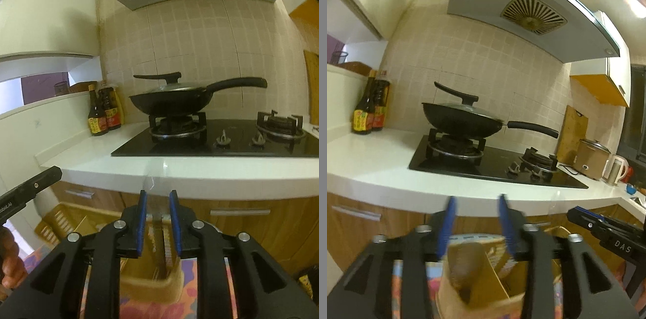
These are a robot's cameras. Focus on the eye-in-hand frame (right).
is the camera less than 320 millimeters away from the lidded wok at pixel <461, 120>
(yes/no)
No.
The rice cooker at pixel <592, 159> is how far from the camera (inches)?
33.1 inches.
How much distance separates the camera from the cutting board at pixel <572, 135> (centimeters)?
107.6 centimeters.
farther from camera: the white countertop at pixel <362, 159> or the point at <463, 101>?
The point at <463, 101>.
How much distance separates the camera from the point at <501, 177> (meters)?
0.423 meters.
